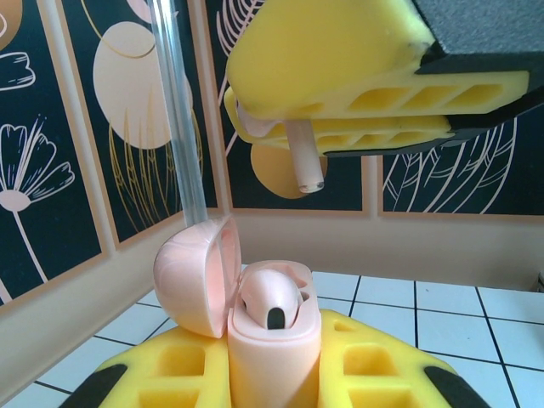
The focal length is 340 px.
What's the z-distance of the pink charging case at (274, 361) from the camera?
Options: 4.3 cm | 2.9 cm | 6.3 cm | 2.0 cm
6.3 cm
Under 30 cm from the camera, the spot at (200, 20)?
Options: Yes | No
No
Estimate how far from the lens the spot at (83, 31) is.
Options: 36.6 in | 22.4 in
22.4 in
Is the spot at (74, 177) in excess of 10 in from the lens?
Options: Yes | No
Yes
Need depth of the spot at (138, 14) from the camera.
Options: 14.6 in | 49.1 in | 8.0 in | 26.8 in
26.8 in
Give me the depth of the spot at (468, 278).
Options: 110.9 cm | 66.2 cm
66.2 cm
